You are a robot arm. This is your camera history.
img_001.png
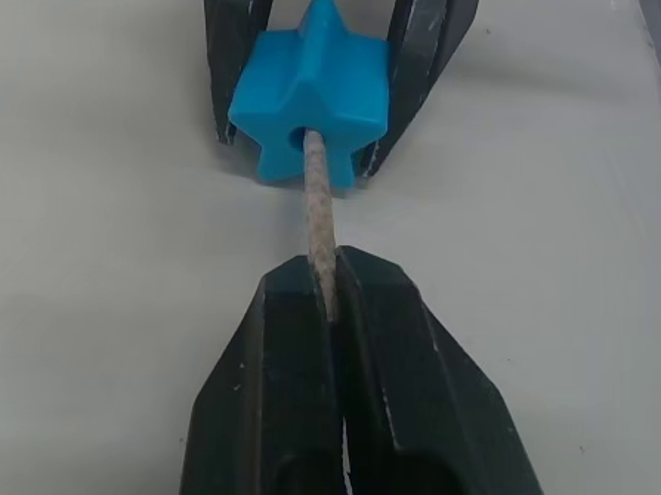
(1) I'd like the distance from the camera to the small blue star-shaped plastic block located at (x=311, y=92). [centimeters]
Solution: Approximately 11.3 cm.
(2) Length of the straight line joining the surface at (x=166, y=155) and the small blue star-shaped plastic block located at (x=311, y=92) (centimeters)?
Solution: I get 4.4 cm.
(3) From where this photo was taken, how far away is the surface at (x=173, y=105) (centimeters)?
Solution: Roughly 14.6 cm from the viewpoint.
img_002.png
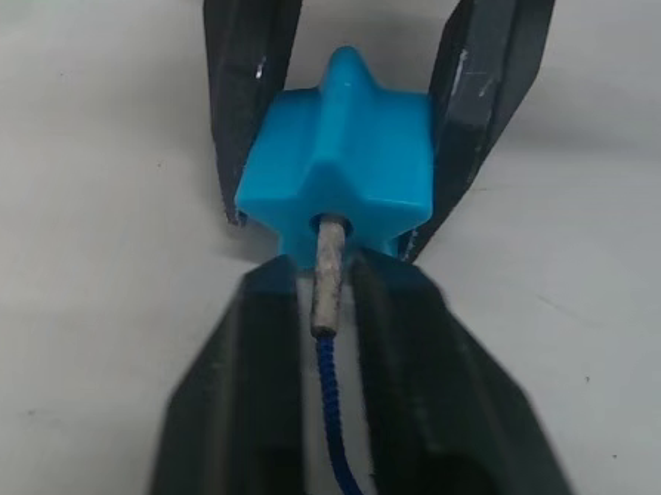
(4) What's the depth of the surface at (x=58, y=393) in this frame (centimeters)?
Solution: The surface at (x=58, y=393) sits about 9.9 cm away.
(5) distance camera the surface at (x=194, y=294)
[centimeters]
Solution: About 11.2 cm.
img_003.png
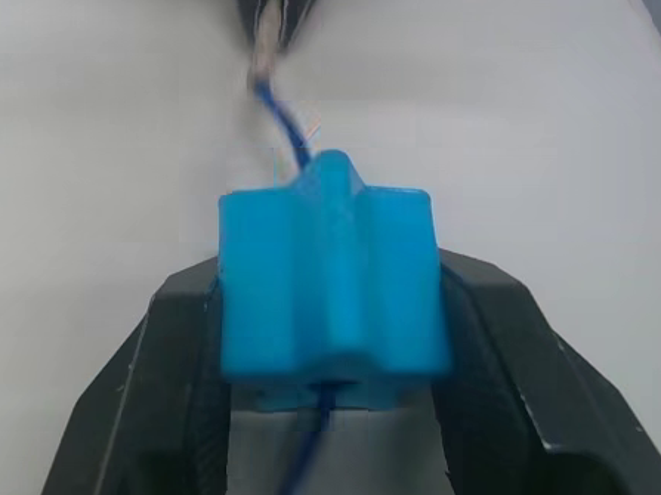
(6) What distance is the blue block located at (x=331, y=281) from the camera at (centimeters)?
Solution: Around 7.5 cm.
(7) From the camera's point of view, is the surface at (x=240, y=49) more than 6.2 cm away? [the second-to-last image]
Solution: Yes.
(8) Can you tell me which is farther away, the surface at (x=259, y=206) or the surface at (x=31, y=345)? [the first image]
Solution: I'd go with the surface at (x=259, y=206).
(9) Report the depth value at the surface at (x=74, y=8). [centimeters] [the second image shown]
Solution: The depth is 16.1 cm.
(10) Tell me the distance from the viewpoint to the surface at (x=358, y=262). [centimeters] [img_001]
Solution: Somewhere near 8.7 cm.
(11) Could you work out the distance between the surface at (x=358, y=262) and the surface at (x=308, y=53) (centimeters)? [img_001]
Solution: 5.1 cm
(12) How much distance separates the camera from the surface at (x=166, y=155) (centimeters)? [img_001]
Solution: Approximately 13.8 cm.
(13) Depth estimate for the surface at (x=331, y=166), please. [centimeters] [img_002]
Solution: It's 9.2 cm away.
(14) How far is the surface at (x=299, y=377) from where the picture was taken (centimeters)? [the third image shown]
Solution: About 7.6 cm.
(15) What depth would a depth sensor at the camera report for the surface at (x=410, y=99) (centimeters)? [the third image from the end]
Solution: Close to 12.5 cm.
